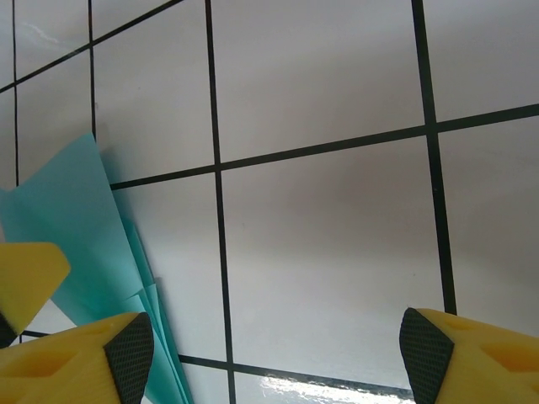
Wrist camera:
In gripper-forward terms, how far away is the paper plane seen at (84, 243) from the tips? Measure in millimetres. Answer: Approximately 109 mm.
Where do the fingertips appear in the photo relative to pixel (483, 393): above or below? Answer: The fingertips appear above pixel (483, 393) in the photo.
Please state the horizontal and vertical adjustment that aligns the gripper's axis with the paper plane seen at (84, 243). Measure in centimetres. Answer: Go 12 cm to the left and 4 cm down.
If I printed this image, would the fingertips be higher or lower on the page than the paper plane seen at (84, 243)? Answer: In the image, the fingertips appear lower than the paper plane seen at (84, 243).
